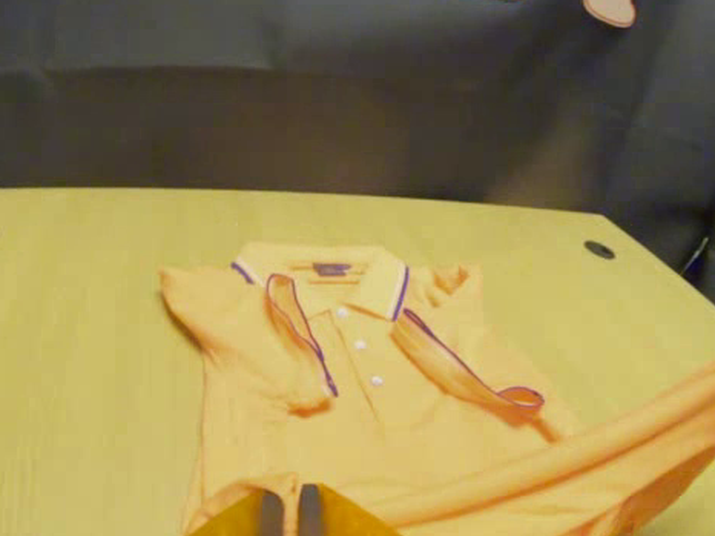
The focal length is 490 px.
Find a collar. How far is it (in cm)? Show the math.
Position in the image: (379, 291)
Edge pixels: (233, 265), (407, 285)
Apparent span = √((407 - 233)² + (285 - 265)²) = 175 px
Physical span ≈ 18.1 cm
Distance from the camera = focal length × physical span / apparent span = 490 × 18.1 / 175 = 50.7 cm
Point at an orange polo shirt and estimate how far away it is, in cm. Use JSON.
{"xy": [372, 398], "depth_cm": 36.7}
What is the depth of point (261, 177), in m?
0.697
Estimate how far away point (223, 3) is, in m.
0.545
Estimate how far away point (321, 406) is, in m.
0.357
